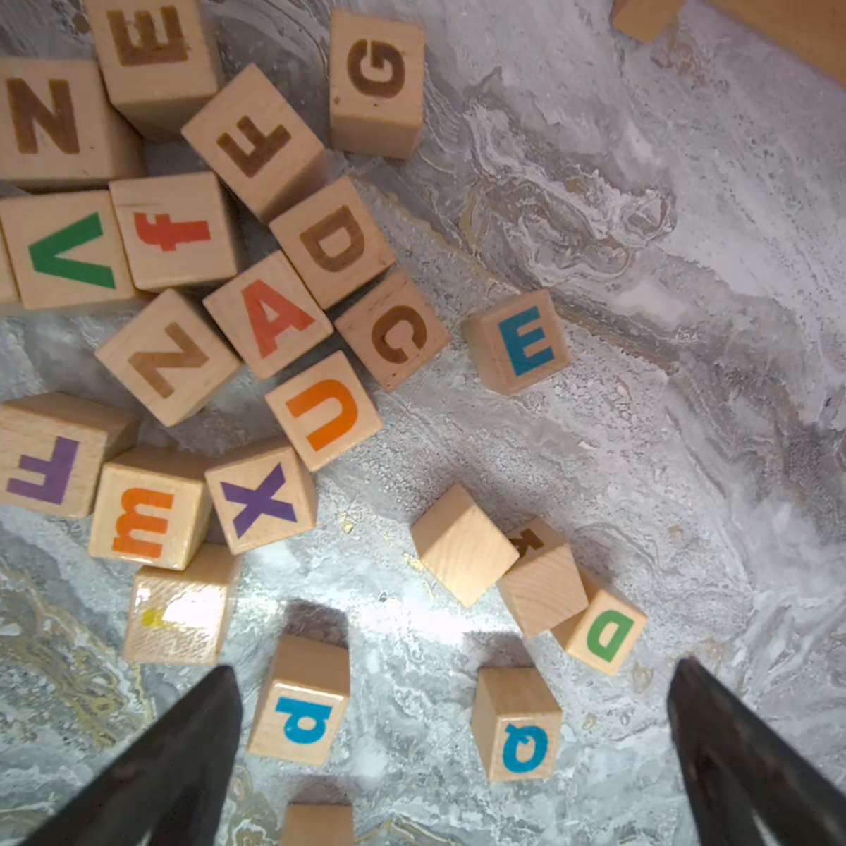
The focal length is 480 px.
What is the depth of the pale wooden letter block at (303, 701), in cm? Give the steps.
Actual size ≈ 3.1 cm
Endpoints: (262, 691), (344, 712)
Size in pixels = sqrt((344 - 262)^2 + (712 - 691)^2) = 85 px
Distance = focal length * actual size / size in pixels = 480 * 3.1 / 85 = 17.5 cm
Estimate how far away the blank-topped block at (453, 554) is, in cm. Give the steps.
Actual size ≈ 2.9 cm
Endpoints: (433, 574), (489, 520)
Size in pixels = sqrt((489 - 433)^2 + (574 - 520)^2) = 78 px
Distance = focal length * actual size / size in pixels = 480 * 2.9 / 78 = 17.8 cm
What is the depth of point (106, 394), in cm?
17.1
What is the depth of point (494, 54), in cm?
18.7
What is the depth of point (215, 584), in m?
0.16
